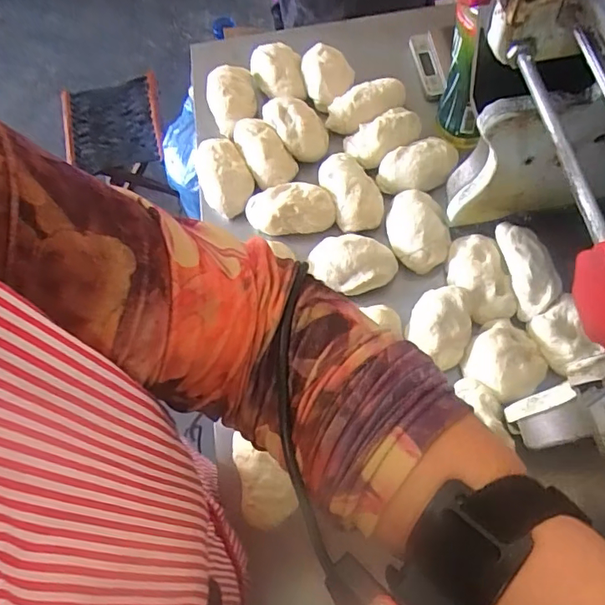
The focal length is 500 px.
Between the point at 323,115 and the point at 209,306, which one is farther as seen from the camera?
the point at 323,115

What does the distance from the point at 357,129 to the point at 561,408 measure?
1.268 ft

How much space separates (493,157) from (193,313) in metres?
0.339

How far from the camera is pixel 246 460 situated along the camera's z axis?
454mm

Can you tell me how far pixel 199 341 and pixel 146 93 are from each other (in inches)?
52.28

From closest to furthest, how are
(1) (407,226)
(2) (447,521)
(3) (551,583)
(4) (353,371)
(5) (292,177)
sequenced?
1. (3) (551,583)
2. (2) (447,521)
3. (4) (353,371)
4. (1) (407,226)
5. (5) (292,177)

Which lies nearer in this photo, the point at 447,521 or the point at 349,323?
the point at 447,521

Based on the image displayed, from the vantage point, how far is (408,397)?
8.15 inches

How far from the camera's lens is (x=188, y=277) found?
0.735 ft

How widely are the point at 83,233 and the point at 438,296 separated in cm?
37.3

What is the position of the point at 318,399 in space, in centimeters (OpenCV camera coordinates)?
(0.7, 4.2, 21.6)

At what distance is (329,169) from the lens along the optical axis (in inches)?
22.75

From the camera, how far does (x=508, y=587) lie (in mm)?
162

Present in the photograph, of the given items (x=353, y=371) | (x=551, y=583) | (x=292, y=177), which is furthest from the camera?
(x=292, y=177)

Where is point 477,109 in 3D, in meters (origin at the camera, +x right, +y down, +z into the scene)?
(0.147, -0.161, 0.419)

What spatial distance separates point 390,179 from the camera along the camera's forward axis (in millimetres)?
569

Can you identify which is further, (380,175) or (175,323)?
(380,175)

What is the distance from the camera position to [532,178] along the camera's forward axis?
47.6 cm

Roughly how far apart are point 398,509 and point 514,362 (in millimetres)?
313

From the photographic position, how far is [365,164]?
587mm

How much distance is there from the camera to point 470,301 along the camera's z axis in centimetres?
50.4

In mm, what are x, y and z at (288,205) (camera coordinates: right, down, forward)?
(-14, -104, 549)

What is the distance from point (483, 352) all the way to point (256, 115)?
391 millimetres
